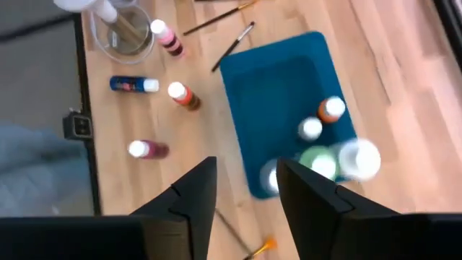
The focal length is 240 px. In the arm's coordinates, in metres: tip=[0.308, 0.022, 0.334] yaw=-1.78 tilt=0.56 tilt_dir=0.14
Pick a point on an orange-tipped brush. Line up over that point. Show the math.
Orange-tipped brush: at (270, 245)
Where the gripper would land: (273, 168)
Gap right in the image ≈ -0.010 m
Gap up in the image ≈ -0.137 m
Image right, in the arm's axes = (cos(yaw), sin(yaw)) = (cos(-1.78), sin(-1.78)) = (-0.208, -0.978)
Image up, in the arm's axes = (-sin(yaw), cos(yaw)) = (0.978, -0.208)
Move = gap right * image right + gap up * image up = -0.010 * (-0.208, -0.978) + (-0.137) * (0.978, -0.208) = (-0.132, 0.038) m
Target = tip + move = (0.308, 0.022) + (-0.132, 0.038) = (0.176, 0.060) m
Distance to move = sqrt((-0.132)^2 + 0.038^2) = 0.137 m
Lined up to begin with (within 0.02 m)? 0.137 >= 0.02, so no
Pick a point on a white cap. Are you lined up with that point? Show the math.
White cap: at (336, 107)
Where the gripper would land: (273, 168)
Gap right in the image ≈ 0.094 m
Gap up in the image ≈ 0.087 m
Image right, in the arm's axes = (cos(yaw), sin(yaw)) = (cos(-1.78), sin(-1.78)) = (-0.208, -0.978)
Image up, in the arm's axes = (-sin(yaw), cos(yaw)) = (0.978, -0.208)
Move = gap right * image right + gap up * image up = 0.094 * (-0.208, -0.978) + 0.087 * (0.978, -0.208) = (0.066, -0.110) m
Target = tip + move = (0.308, 0.022) + (0.066, -0.110) = (0.374, -0.088) m
Distance to move = sqrt(0.066^2 + (-0.110)^2) = 0.128 m
Lined up (within 0.02 m)? 0.128 >= 0.02, so no
